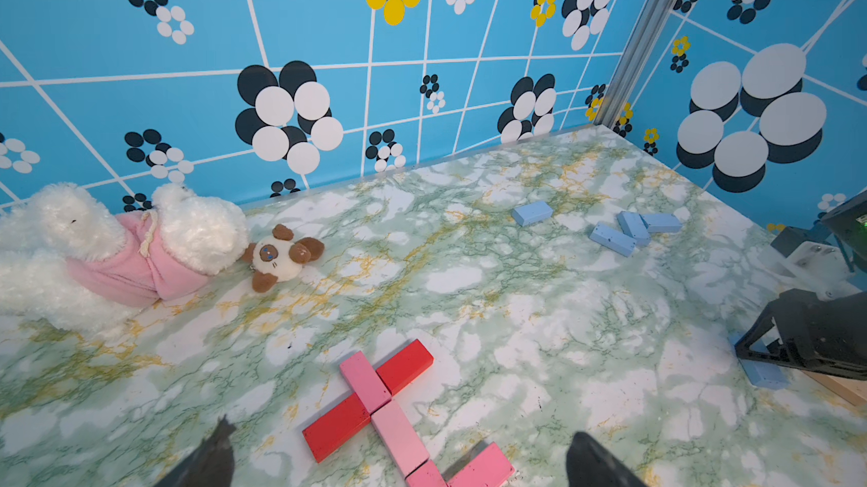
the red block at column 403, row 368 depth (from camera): 38.2 cm
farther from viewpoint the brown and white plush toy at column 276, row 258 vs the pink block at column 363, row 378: the brown and white plush toy
